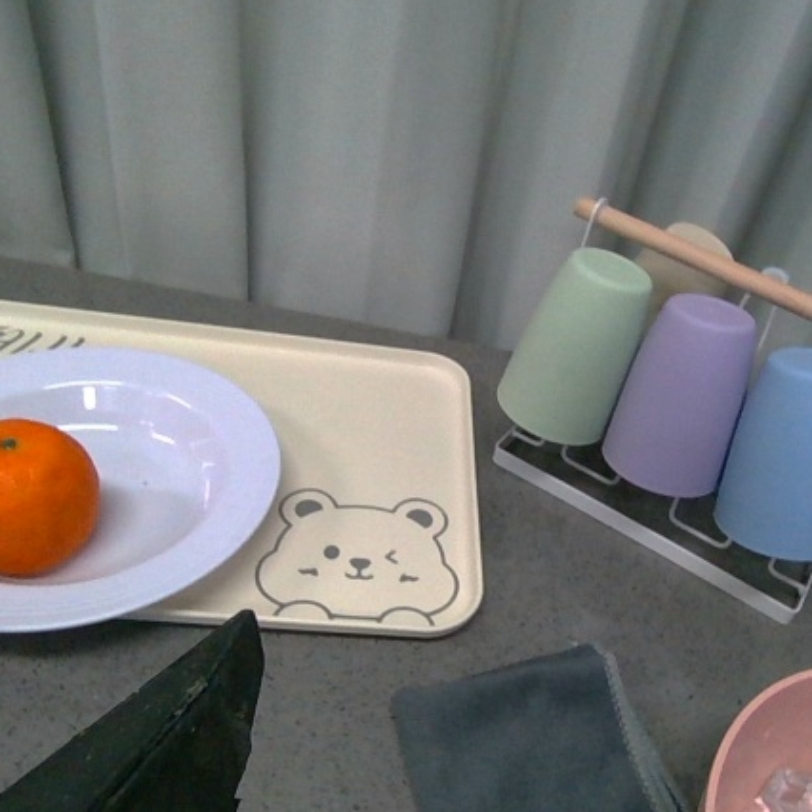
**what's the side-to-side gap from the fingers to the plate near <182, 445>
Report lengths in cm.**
20.9 cm left to line up with the plate near <182, 445>.

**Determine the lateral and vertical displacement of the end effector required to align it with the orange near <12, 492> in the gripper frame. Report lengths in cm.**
The in-plane displacement from the gripper axis to the orange near <12, 492> amounts to 23.8 cm left and 12.2 cm down.

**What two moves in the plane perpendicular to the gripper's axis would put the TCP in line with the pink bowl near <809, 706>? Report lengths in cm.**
To center the pink bowl near <809, 706> on the tool axis, the gripper moves 13.0 cm right and 19.4 cm down.

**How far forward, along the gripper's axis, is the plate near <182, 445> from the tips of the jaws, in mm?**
Approx. 342 mm.

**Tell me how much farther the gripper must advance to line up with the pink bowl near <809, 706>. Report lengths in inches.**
That'd be 6.3 in.

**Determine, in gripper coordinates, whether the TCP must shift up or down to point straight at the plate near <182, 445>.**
In the gripper's frame, pointing straight at the plate near <182, 445> requires the gripper to move down.

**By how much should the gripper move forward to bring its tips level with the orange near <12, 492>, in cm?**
I'd say 22.2 cm.

